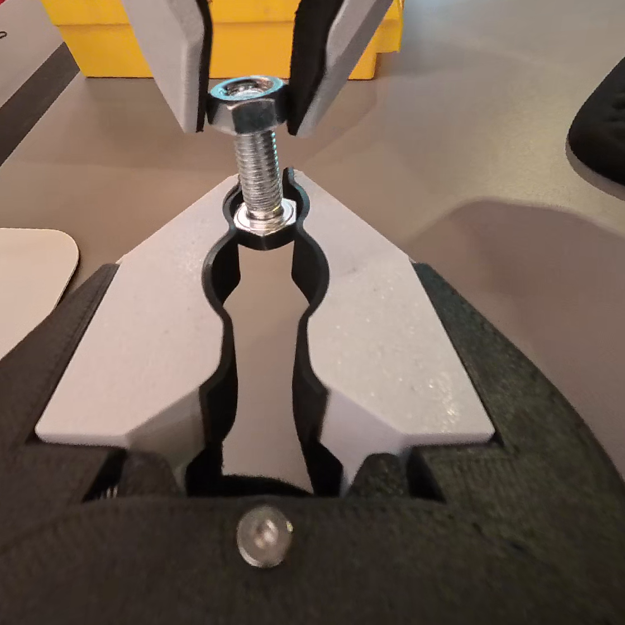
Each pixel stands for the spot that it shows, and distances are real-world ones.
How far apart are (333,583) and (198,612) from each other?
1.4 cm

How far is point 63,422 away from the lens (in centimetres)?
6.6

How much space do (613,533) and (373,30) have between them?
3.42 inches

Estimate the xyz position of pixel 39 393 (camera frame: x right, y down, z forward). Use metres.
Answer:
(-0.042, 0.012, 0.068)

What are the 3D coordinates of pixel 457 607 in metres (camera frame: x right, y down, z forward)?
(0.013, 0.028, 0.052)

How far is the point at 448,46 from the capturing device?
0.370m

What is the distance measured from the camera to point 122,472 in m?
0.064

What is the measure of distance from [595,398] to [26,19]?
640mm

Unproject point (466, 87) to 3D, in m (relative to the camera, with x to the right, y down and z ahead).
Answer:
(0.118, -0.176, 0.335)

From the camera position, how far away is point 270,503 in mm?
57

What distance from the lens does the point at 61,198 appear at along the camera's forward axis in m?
0.279

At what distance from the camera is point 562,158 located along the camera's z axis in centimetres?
28.6

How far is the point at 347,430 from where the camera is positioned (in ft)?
0.241

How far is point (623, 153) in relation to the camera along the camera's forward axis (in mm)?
266

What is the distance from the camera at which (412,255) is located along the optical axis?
0.812 feet
